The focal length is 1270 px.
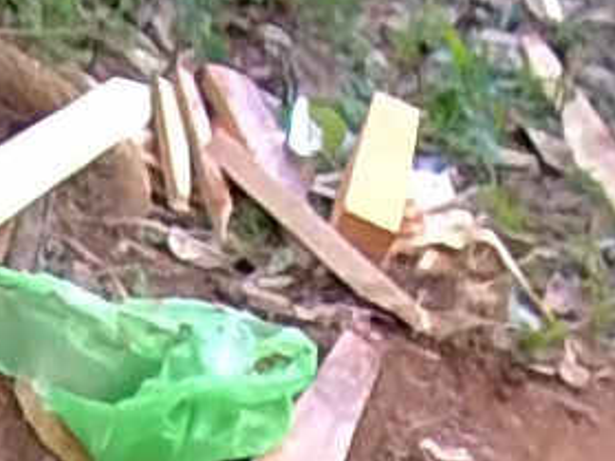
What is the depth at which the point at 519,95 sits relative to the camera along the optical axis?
1.808 metres

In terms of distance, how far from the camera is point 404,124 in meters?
1.361

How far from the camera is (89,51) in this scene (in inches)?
51.65

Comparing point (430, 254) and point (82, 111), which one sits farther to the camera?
point (430, 254)

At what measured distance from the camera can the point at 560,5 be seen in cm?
213.1

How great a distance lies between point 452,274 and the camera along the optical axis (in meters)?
1.166

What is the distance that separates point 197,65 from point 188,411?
66.7cm

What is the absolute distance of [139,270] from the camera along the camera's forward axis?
95.2cm

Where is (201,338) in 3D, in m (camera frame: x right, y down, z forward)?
(-0.072, 0.073, 0.860)

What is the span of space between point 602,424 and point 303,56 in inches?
29.81

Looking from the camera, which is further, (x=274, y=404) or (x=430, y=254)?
(x=430, y=254)

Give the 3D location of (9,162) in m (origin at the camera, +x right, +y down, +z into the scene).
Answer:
(-0.181, -0.041, 0.760)

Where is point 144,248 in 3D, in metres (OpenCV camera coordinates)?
(-0.130, 0.014, 1.006)

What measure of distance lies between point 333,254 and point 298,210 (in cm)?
6.7

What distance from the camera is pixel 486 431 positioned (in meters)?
0.989

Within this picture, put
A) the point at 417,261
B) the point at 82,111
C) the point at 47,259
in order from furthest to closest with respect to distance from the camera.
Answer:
the point at 417,261
the point at 47,259
the point at 82,111

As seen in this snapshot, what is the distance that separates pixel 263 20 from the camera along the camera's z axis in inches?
66.33

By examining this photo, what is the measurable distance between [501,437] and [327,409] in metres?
0.163

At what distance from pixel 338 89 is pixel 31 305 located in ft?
2.398

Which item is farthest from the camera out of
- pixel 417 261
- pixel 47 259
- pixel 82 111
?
pixel 417 261

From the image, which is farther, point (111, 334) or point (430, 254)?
point (430, 254)

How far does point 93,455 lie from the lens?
0.811 m

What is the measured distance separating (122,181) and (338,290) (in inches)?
8.29
